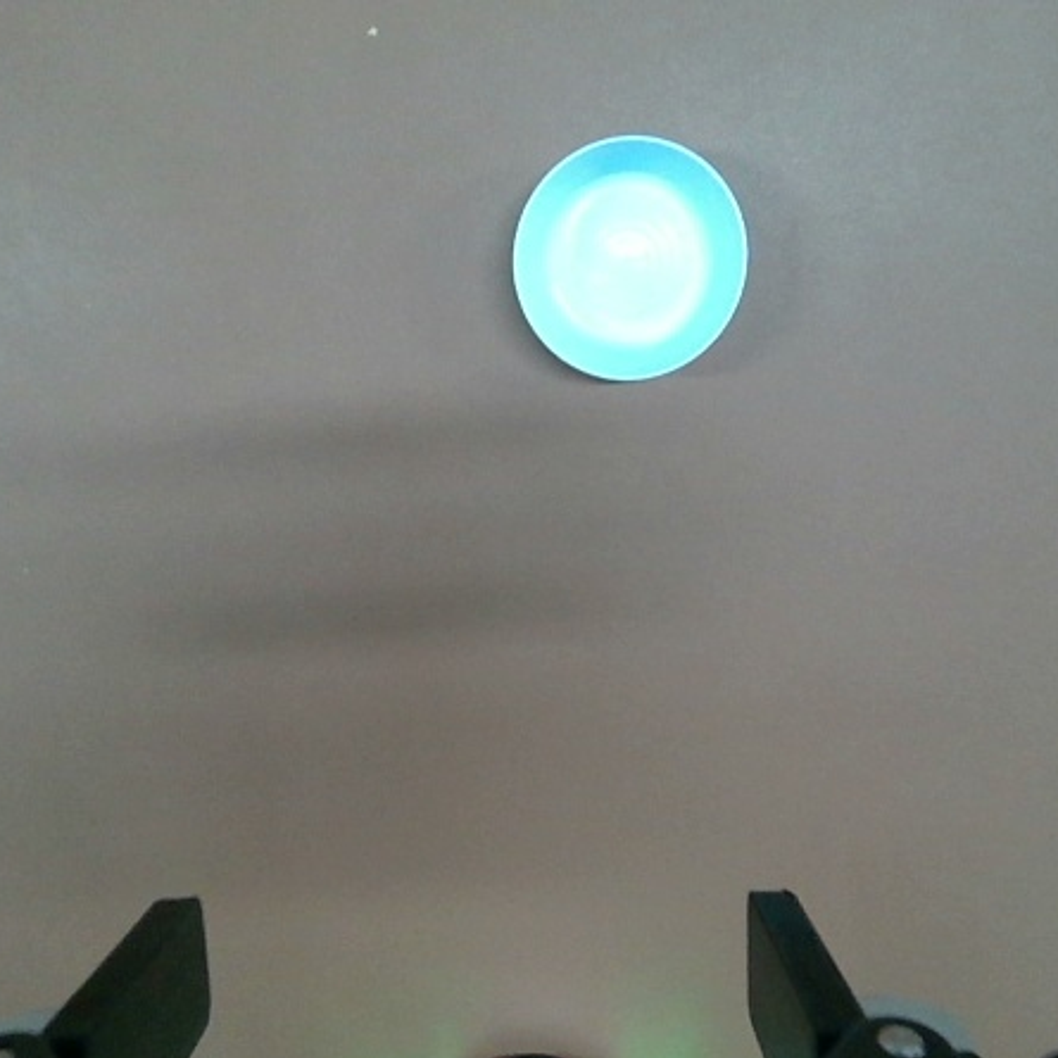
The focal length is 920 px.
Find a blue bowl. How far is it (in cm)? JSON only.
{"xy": [631, 250], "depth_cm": 50.5}
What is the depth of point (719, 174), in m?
0.493
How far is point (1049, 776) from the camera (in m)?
0.585
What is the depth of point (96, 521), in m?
0.577
